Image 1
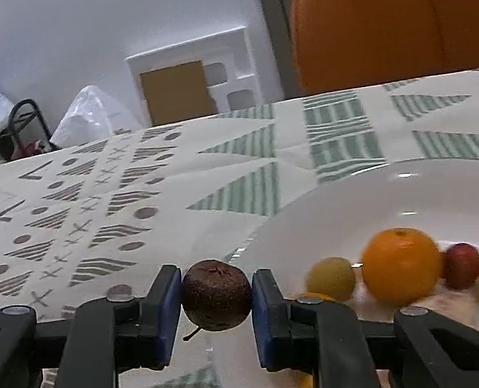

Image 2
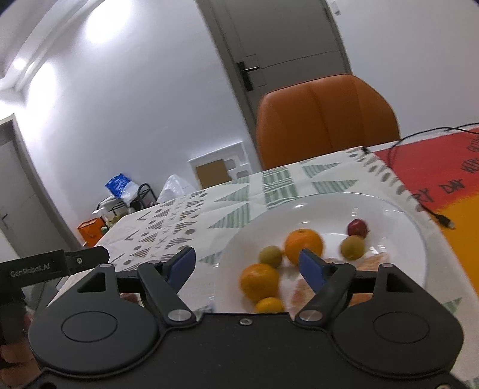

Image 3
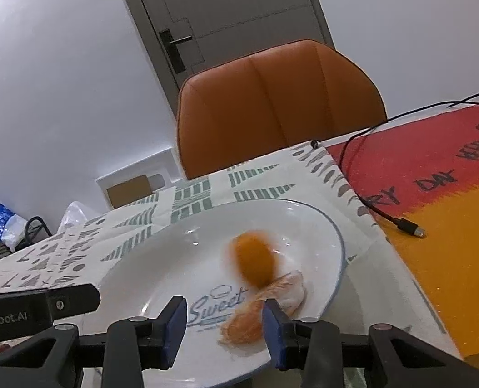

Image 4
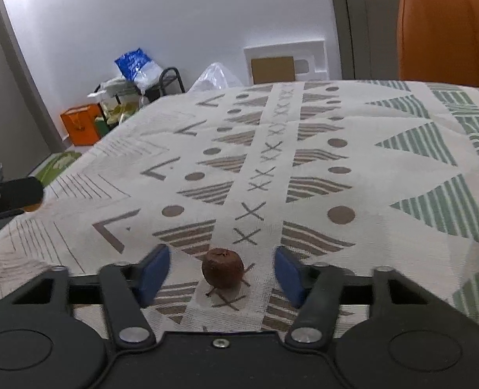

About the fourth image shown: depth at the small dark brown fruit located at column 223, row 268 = 163 mm
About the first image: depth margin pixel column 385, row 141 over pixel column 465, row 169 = 115 mm
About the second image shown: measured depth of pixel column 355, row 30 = 966 mm
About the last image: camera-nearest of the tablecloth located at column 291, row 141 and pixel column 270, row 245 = Pixel column 270, row 245
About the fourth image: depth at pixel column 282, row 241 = 186 mm
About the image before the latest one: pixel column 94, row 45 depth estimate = 1489 mm
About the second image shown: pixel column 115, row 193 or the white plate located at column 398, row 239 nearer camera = The white plate located at column 398, row 239
